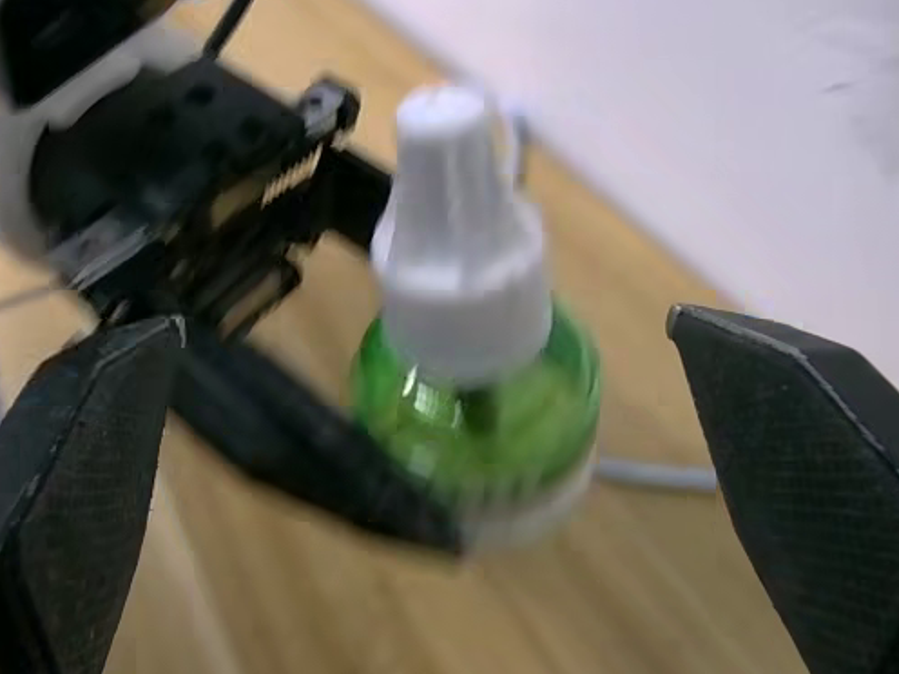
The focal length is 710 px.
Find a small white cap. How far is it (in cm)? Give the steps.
Position in the image: (459, 243)
Edges: (372, 246), (540, 227)
Apparent size = √((540 - 372)² + (246 - 227)²) = 169 px
True size ≈ 2.4 cm
Distance = focal length × true size / apparent size = 710 × 2.4 / 169 = 10.1 cm
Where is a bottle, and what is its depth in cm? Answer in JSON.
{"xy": [490, 395], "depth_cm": 11.8}
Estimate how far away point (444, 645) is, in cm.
25.1
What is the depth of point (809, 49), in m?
0.236
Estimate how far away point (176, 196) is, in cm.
13.6
